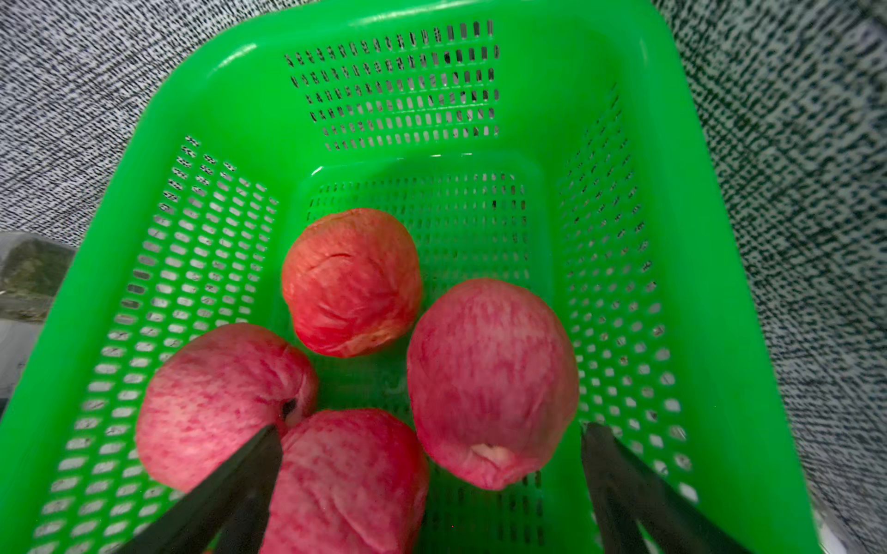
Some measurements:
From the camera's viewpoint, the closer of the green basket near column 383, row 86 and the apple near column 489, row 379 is the apple.
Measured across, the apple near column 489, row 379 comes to 6.9 centimeters.
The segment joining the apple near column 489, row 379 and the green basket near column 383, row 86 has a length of 17.8 centimeters.
